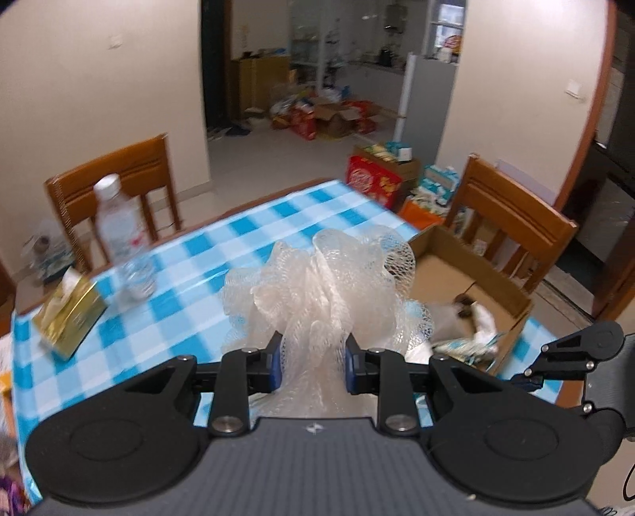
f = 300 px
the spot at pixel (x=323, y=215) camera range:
65.4 cm
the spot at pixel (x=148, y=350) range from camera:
38.3 cm
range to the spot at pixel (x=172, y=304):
45.0 cm
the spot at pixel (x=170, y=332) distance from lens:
41.2 cm
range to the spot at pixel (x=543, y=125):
112.3 cm
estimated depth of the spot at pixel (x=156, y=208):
189.6 cm
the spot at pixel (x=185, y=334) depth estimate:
41.3 cm
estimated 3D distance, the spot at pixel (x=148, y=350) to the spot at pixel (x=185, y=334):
6.6 cm
